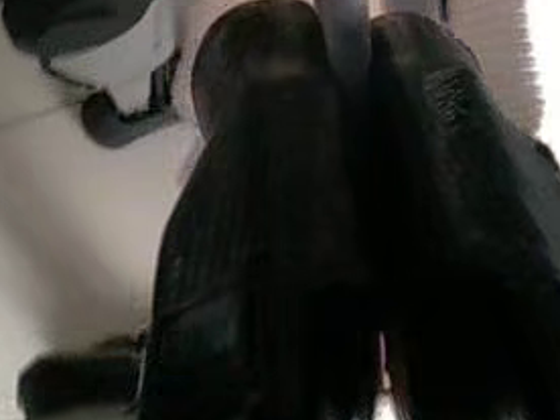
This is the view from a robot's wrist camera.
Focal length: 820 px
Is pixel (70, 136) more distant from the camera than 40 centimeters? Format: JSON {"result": true}
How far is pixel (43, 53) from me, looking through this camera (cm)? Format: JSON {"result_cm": 45.9}
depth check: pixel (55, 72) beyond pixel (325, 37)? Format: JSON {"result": true}
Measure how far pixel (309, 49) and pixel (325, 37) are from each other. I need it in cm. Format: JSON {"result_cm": 0.4}
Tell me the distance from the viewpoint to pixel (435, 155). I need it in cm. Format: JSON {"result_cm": 6.9}
